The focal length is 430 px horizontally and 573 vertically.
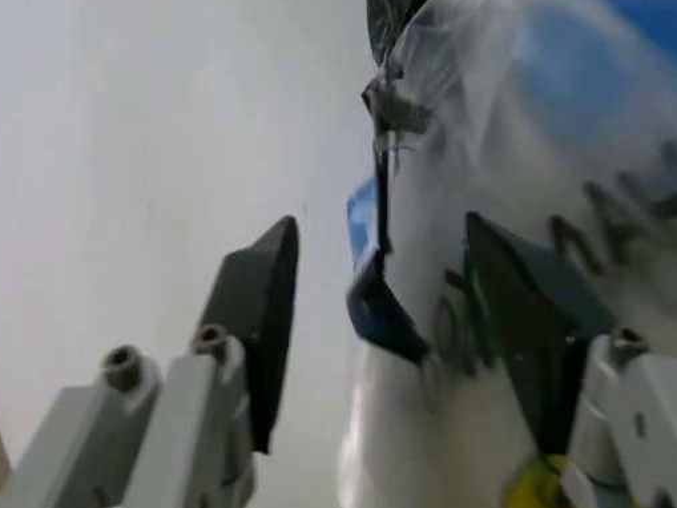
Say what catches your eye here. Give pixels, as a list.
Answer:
- bag (448, 188)

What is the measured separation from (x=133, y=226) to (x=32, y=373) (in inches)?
11.18

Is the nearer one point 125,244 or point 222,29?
point 222,29

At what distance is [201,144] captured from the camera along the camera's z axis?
34.8 cm

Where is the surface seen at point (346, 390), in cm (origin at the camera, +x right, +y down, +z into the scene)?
(0.6, 7.3, 31.1)

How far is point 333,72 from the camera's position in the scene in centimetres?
28.0

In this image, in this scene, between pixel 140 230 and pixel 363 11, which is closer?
pixel 363 11

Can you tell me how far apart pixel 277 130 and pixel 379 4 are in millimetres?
111

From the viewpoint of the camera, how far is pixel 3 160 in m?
0.514

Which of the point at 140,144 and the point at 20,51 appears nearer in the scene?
the point at 140,144

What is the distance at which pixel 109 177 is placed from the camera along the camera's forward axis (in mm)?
414

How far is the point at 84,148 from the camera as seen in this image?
0.428m

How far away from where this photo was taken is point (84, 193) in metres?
0.439

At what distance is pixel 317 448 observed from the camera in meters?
0.334

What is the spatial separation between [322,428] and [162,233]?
0.636ft

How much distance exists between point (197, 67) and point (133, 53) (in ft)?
0.259

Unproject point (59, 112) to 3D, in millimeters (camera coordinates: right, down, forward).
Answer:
(-290, -110, 441)

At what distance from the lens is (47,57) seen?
43.8 centimetres
